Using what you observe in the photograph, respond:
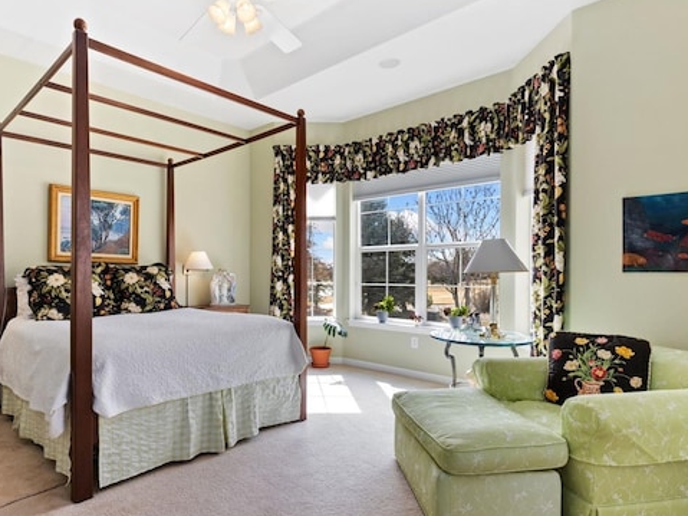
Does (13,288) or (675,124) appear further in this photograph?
(13,288)

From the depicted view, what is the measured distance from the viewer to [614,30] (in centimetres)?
310

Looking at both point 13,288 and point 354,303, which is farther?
point 354,303

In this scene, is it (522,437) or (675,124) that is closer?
(522,437)

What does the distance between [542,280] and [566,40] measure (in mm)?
1744

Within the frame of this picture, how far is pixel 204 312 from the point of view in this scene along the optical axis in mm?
3822

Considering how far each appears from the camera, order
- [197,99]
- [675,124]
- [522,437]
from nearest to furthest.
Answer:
[522,437] → [675,124] → [197,99]

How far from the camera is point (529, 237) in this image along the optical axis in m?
4.02

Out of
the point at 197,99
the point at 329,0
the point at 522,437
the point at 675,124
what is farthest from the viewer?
the point at 197,99

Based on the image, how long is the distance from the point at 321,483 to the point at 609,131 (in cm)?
292

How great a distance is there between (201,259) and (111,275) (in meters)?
1.04

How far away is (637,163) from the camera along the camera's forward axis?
301cm

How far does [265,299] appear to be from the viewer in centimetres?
547

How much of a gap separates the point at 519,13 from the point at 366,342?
134 inches

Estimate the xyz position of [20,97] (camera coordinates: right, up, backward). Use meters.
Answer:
(-2.86, 1.42, -3.72)

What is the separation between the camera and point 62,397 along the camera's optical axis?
2.10 metres

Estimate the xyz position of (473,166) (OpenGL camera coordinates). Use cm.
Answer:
(124, 89, -440)

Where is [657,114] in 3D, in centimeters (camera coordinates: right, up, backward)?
(195, 90, -293)

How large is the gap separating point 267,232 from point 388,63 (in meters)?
2.44

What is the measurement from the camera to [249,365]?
2963 millimetres

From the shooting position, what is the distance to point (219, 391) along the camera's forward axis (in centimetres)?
277

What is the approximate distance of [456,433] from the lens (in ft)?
6.54

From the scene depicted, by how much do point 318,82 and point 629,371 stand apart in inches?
135
